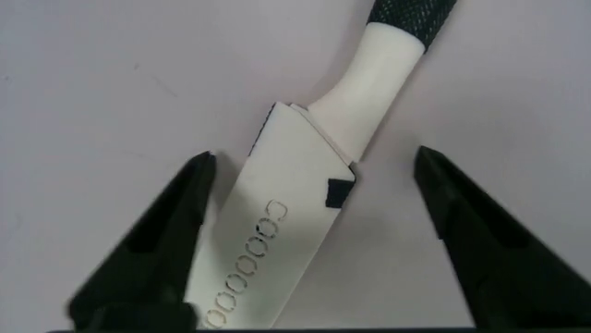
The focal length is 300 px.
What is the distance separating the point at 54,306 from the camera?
149mm

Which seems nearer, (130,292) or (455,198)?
(130,292)

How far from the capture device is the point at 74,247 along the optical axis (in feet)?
0.47

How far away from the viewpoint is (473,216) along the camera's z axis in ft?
0.29

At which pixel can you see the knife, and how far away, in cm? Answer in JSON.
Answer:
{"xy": [295, 189], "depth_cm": 12.0}

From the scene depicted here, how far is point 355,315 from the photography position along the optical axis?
0.14 m

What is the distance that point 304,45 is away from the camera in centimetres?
12.3

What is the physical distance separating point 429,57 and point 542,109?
0.165 ft

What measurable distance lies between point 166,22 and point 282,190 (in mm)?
84

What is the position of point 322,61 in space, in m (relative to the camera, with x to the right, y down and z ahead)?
(0.012, -0.043, 0.124)

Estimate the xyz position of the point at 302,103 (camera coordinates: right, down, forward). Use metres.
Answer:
(0.004, -0.026, 0.127)

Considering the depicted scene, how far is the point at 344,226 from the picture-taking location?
13.6 centimetres

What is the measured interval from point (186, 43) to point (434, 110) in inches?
4.19

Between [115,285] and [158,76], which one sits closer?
[115,285]

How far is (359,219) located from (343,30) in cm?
8.1

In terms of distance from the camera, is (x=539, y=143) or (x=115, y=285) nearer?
(x=115, y=285)

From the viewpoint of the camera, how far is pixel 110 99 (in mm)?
131

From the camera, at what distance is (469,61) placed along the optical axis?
120 mm
